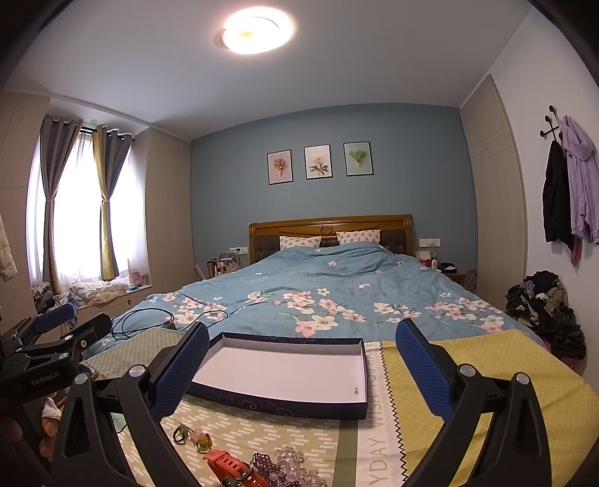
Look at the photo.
Camera distance of pixel [423, 247] in feet? Roughly is fine. Just the number. Answer: 7
Depth estimate for pixel [178, 144], please. In feet, please. Roughly is fine. Just the number. Answer: 8
Estimate depth: pixel [443, 242]. In feet, please. Roughly is fine. Just the number. Answer: 7
Tell me the distance between the camera and pixel [330, 67]. In feet, please. Roughly is fine. Just the number. Answer: 5
whats closer to the camera pixel [302, 215] or the empty box at [285, 403] Answer: empty box at [285, 403]
dist pixel [295, 455] to pixel [302, 215] in feet? Roughly is fine. Just the number. Answer: 8
